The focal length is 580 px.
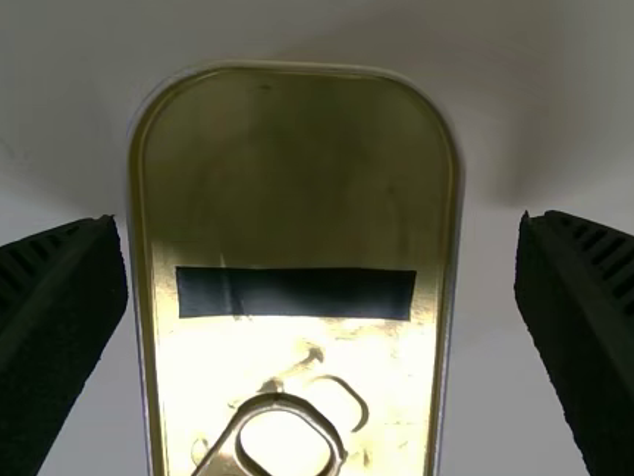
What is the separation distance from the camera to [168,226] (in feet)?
0.342

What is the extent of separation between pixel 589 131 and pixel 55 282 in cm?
12.4

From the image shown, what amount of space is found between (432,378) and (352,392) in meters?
0.016

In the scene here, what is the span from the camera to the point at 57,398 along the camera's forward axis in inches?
3.72

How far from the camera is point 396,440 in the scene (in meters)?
0.117

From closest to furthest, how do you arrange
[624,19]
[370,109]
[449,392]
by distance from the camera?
[370,109] < [624,19] < [449,392]

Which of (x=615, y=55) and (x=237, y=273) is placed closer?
(x=237, y=273)

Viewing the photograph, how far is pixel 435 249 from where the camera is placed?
103 mm

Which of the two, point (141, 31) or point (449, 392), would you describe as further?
point (449, 392)

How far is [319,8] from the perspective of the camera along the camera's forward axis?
0.132 m

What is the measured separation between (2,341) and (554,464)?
0.514 ft

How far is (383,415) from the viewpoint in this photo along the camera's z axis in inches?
4.55

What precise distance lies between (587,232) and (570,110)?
49 millimetres

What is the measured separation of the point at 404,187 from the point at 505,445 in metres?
0.109

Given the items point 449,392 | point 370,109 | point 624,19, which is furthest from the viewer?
point 449,392

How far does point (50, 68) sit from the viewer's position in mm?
139

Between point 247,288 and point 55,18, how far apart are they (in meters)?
0.082

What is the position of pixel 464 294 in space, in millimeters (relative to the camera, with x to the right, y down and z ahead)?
(40, 15, 156)

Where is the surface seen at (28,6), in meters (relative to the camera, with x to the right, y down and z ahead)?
(-0.067, -0.054, 0.134)

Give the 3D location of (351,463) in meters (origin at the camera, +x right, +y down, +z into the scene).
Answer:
(0.007, 0.045, 0.119)

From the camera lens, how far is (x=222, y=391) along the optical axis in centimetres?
11.5

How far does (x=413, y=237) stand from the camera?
0.337 feet
